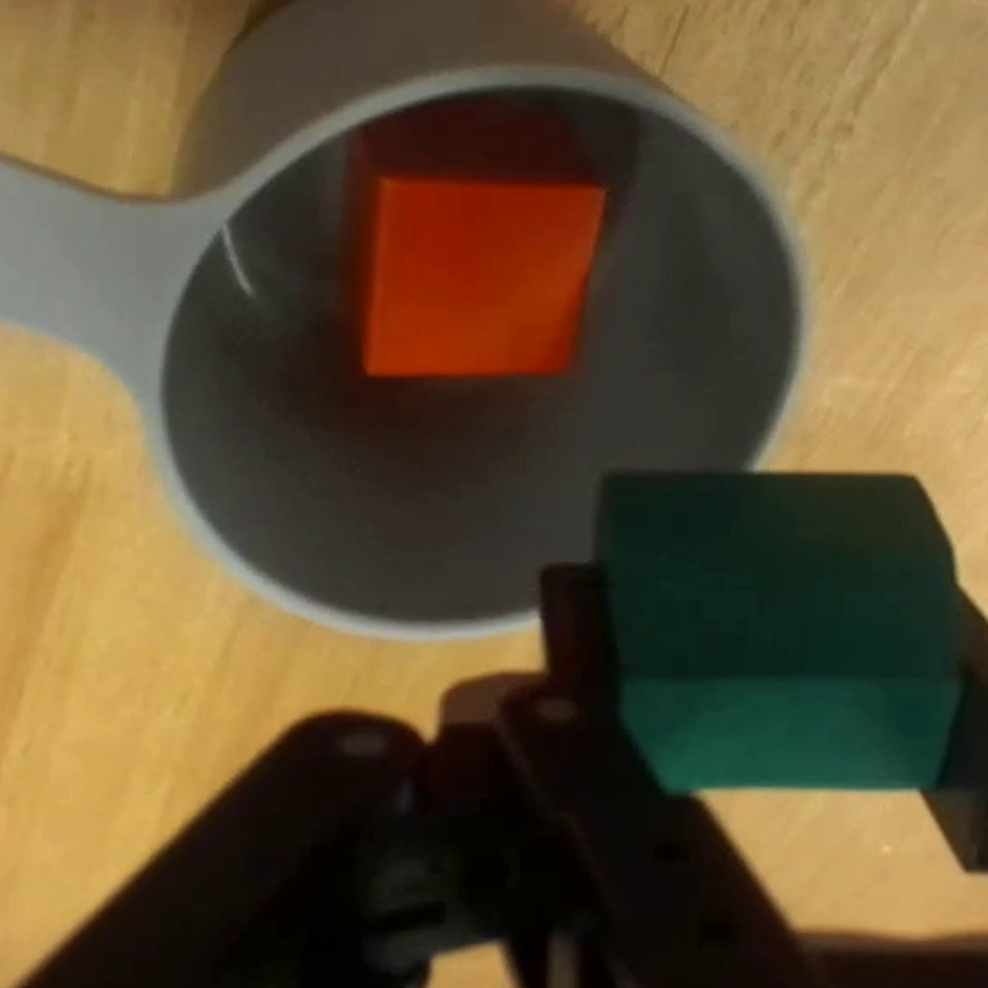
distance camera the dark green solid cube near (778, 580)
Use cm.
approximately 14.5cm

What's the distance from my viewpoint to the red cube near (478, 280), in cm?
approximately 18.1cm

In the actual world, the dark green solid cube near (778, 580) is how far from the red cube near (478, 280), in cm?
approximately 6.4cm

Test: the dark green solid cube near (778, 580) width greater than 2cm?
yes

